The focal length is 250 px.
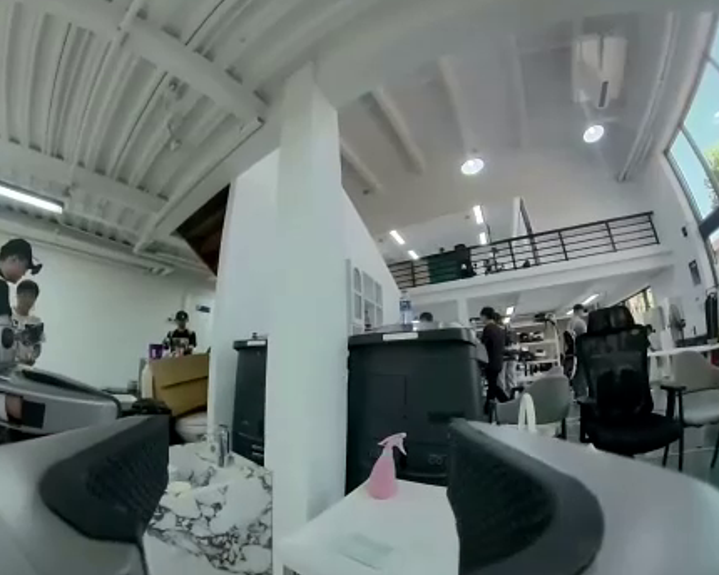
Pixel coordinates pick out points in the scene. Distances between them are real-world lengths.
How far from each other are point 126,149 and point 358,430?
271.9 cm

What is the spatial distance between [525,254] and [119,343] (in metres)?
8.226

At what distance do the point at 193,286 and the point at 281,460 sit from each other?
402.0 centimetres

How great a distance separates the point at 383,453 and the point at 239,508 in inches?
20.01

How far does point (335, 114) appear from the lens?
1385 millimetres

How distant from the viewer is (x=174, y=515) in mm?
415

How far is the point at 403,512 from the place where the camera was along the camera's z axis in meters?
0.580

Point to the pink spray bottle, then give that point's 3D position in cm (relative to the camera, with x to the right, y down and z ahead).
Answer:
(388, 463), at (11.0, 54.2, 69.8)

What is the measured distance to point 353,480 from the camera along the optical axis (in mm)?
895

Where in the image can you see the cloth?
(367, 550)

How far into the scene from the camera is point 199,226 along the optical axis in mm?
2562

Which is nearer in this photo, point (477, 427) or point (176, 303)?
point (477, 427)

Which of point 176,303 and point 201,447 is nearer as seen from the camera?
point 201,447

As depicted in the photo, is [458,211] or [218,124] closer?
[218,124]

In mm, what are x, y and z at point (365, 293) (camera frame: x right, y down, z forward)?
(68, 66, 2870)

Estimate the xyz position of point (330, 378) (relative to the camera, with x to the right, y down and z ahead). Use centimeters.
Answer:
(-9.9, 33.1, 88.2)

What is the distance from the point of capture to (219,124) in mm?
1554

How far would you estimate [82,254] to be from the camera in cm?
230.1

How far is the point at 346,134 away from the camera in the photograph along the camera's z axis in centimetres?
483.5
